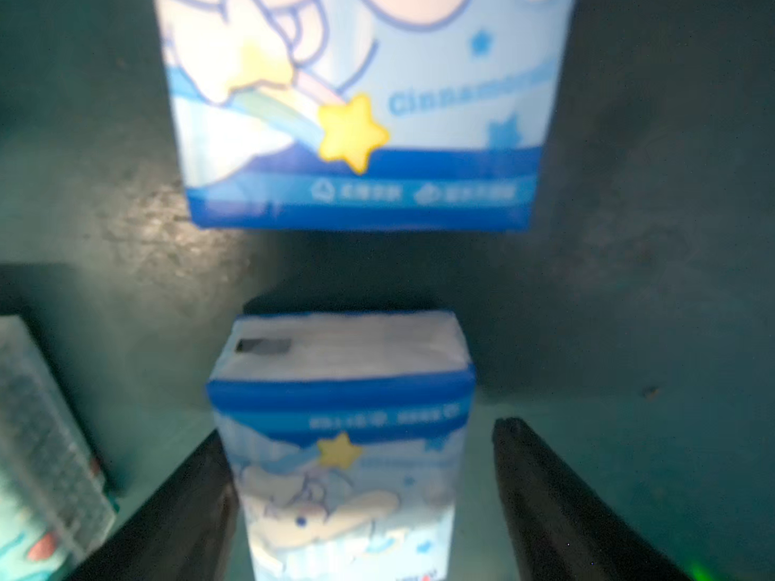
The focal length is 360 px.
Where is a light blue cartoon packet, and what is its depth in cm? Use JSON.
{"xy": [338, 394], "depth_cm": 6.5}
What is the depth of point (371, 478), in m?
0.073
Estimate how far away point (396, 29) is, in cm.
4.6
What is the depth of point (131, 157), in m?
0.071
